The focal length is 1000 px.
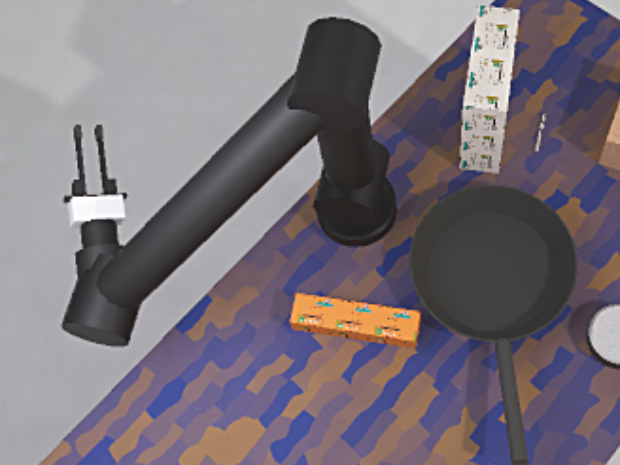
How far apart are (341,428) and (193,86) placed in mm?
1472

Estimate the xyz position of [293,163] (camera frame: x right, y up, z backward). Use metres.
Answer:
(-0.041, 0.175, -2.553)

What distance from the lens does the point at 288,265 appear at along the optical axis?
1511 mm

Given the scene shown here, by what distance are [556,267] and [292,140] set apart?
49.0cm

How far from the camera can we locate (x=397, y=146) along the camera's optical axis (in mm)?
1569

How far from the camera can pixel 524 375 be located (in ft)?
4.62

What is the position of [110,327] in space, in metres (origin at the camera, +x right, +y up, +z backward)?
(-0.262, -0.125, -1.354)

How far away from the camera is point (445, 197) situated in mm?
1477

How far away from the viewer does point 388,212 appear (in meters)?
1.49

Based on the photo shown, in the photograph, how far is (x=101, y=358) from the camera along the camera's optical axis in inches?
94.84

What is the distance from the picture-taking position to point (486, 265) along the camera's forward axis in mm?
1472

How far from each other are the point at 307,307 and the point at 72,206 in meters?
0.36

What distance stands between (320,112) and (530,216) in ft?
1.52

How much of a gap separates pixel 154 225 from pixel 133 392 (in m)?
0.29

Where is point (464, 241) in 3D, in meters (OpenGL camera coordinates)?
(0.230, -0.013, -1.491)

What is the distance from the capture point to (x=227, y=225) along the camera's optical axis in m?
2.51

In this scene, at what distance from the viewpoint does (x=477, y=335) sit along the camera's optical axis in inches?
55.23
